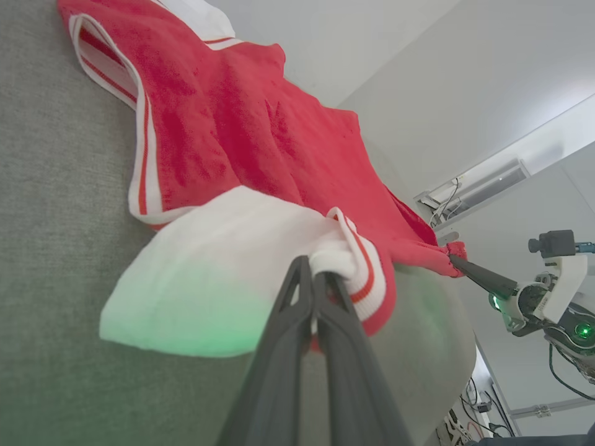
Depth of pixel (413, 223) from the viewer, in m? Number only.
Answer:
0.454
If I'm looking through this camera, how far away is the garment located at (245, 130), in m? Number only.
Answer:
0.228
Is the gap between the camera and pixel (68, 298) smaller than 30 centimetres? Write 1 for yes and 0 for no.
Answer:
1
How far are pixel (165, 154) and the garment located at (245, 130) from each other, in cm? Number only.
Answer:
7.5
